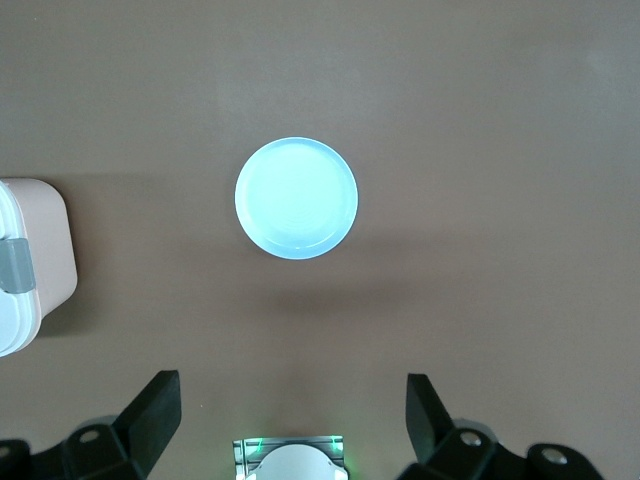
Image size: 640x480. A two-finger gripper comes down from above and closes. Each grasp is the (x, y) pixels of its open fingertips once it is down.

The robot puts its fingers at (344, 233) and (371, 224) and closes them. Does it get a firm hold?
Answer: No

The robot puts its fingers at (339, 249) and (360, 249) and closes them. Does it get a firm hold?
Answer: No

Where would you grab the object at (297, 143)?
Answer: [[334, 209], [360, 217]]

